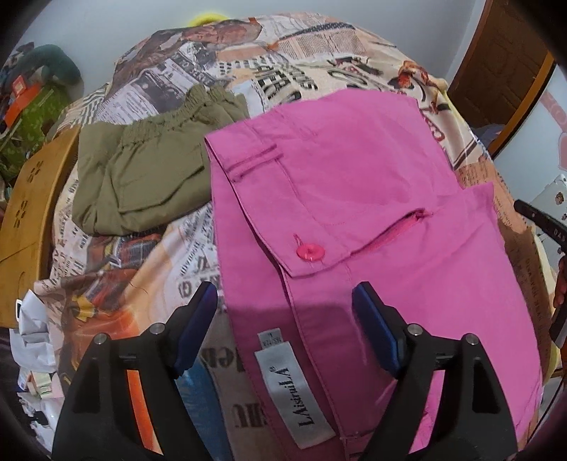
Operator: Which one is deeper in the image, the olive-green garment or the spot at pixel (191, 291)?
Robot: the olive-green garment
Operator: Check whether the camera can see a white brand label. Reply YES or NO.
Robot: YES
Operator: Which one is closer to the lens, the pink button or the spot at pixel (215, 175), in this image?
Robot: the pink button
